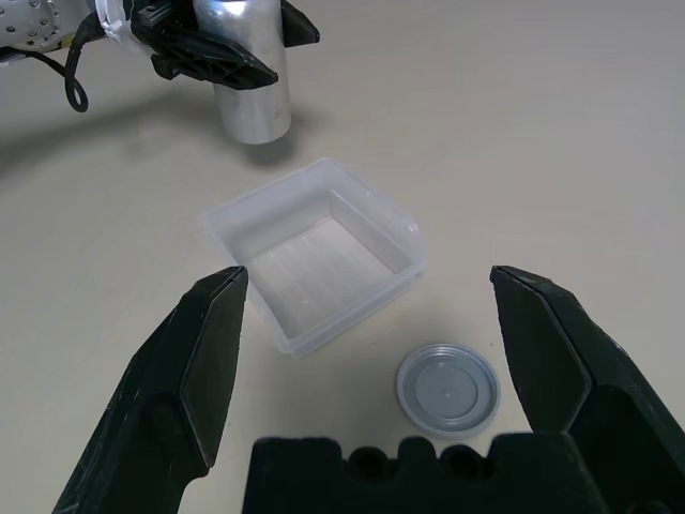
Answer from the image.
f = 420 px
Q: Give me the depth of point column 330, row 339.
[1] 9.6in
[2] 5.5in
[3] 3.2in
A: 1
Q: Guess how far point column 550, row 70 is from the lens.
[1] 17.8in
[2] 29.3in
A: 1
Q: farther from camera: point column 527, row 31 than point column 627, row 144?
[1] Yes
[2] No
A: 1
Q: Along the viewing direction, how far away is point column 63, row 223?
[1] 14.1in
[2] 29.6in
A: 1
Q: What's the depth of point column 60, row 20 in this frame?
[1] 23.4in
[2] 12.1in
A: 2
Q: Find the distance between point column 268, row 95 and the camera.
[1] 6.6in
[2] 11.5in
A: 2
